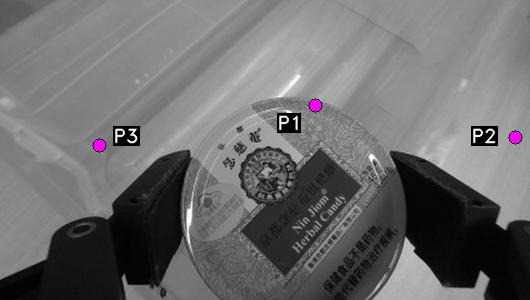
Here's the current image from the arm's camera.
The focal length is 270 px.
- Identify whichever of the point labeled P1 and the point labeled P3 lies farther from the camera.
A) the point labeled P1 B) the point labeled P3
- B
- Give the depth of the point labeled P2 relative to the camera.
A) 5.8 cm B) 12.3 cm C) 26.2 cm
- C
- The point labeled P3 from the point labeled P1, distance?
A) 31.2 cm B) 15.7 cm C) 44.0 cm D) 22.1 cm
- D
